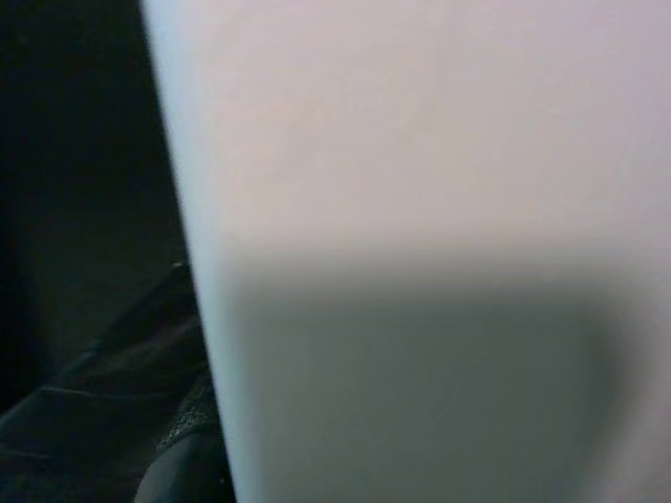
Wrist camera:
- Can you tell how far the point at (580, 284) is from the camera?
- 6.5 cm
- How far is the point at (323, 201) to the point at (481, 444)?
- 5.2 cm
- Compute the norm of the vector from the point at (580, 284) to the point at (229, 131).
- 5.8 cm
